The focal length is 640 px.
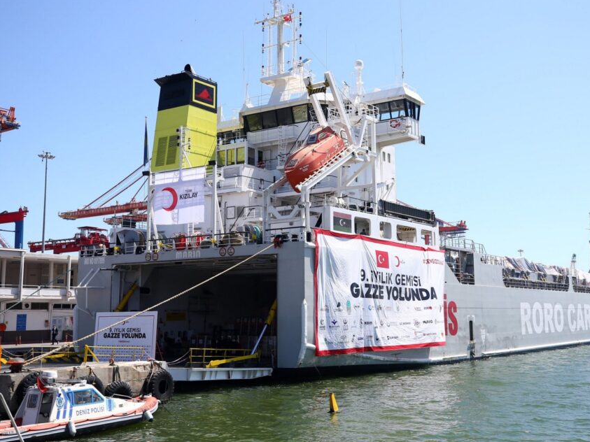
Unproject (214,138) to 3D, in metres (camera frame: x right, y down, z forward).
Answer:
(-3.56, -3.67, 28.17)

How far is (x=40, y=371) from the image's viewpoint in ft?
55.8

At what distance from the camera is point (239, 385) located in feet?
71.4

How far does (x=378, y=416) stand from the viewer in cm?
1723

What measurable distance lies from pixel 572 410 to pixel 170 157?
1764cm

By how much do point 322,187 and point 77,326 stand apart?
489 inches

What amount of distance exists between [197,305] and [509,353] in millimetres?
18755

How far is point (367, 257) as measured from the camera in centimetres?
2465

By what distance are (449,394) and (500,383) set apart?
3744 mm

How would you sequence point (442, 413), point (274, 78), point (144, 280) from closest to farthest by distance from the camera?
point (442, 413)
point (144, 280)
point (274, 78)

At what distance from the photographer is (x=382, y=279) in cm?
2540

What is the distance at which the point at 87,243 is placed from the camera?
55.7 m

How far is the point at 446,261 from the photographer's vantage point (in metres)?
32.5

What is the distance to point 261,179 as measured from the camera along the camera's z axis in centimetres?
3012

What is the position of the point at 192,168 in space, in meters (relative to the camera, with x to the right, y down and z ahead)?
(-4.04, -2.05, 24.99)

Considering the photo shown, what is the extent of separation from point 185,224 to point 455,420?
1325 centimetres

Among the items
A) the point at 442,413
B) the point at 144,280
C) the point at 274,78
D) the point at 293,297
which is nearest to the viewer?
the point at 442,413

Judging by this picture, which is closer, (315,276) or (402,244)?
(315,276)

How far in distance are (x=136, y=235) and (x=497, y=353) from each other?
20494mm

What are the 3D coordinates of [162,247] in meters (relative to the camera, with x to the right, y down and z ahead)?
(-5.30, 1.08, 25.47)

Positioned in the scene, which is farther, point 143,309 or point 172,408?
point 143,309

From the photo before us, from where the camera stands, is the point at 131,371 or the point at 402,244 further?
the point at 402,244

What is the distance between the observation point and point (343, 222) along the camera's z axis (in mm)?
25336
